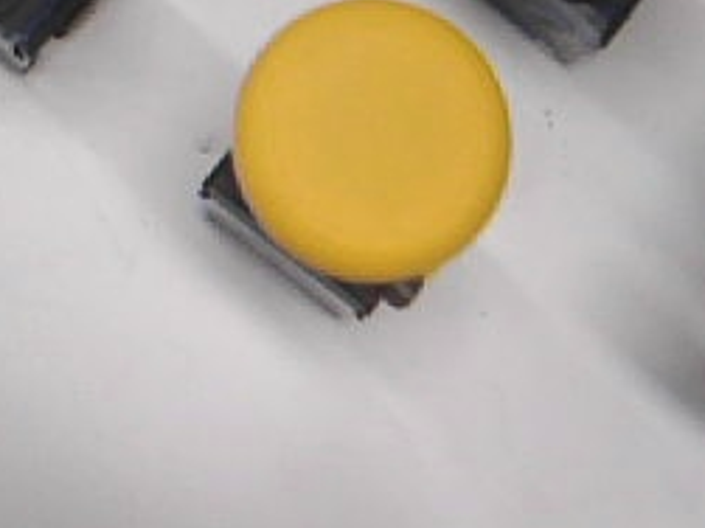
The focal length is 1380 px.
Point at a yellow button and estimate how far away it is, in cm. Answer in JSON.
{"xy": [372, 147], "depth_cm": 18.9}
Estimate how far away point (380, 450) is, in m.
0.260
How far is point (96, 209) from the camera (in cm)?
25.5
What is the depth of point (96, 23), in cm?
25.8
